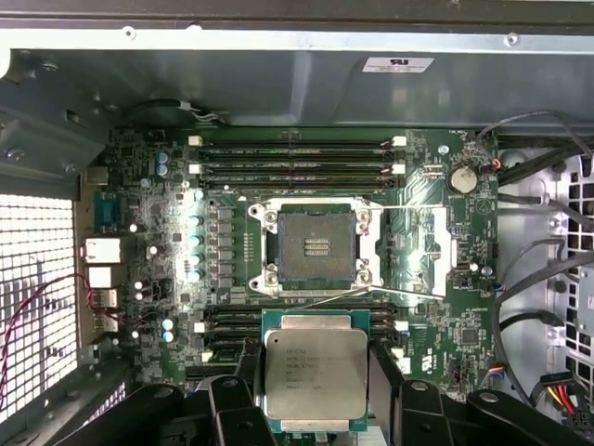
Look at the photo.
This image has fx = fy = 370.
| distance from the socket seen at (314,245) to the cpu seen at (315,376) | 14.0 centimetres |
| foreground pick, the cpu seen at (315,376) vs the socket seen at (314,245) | the cpu |
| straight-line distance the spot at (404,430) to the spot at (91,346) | 24.2 centimetres |
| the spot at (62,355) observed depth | 22.8 centimetres |
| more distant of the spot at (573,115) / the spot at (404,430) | the spot at (573,115) |
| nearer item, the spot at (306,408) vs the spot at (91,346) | the spot at (306,408) |
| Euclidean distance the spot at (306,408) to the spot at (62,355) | 16.8 centimetres |
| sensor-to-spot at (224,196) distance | 28.2 centimetres |
